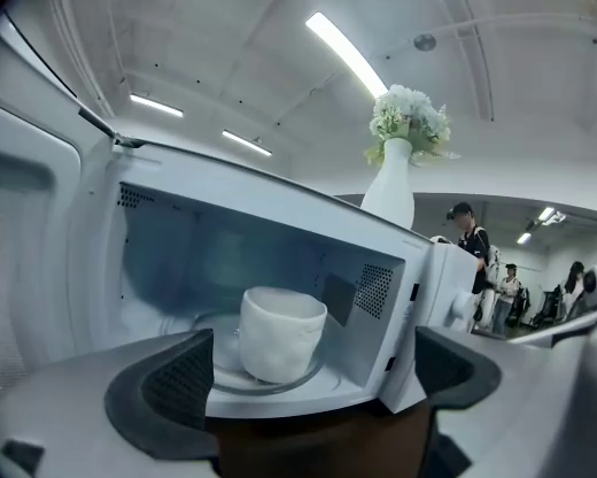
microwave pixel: <297, 254>
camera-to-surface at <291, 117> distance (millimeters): 3739
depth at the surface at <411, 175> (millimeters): 2403
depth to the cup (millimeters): 154
